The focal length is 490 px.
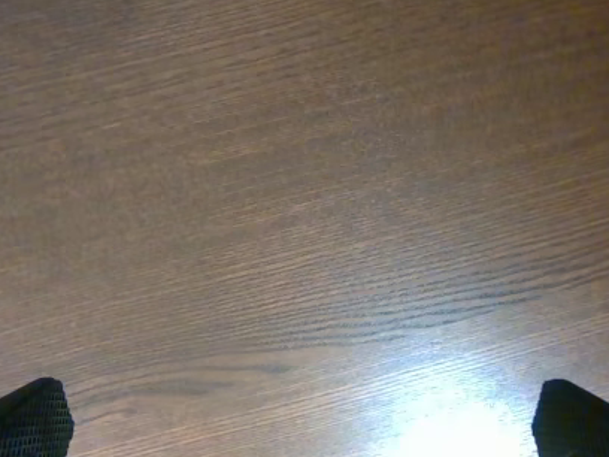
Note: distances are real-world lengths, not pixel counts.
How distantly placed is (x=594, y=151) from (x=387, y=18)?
155mm

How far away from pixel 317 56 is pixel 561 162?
0.547ft

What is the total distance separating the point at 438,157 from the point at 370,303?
3.90 inches

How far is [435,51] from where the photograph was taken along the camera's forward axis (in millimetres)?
291

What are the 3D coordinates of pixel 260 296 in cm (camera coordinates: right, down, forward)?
(-2.7, 4.1, 29.5)

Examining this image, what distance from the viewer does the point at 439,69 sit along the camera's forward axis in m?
0.292

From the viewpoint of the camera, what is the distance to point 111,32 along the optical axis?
27.4cm

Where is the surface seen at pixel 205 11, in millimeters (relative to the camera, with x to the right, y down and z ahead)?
(-57, -126, 278)

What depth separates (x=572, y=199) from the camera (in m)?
0.307

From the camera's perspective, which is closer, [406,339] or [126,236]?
[126,236]

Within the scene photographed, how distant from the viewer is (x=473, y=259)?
12.01 inches

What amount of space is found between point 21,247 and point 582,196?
34.5cm

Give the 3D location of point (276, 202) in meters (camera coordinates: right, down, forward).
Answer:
(-0.017, -0.016, 0.291)

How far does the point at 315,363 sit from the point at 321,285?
0.161 ft

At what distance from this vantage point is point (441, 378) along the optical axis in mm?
310

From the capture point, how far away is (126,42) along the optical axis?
10.85 inches

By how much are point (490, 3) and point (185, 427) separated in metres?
0.319

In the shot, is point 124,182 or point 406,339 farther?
point 406,339

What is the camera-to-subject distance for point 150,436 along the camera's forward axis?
0.297m

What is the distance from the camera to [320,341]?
0.988 ft

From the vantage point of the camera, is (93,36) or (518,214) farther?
(518,214)
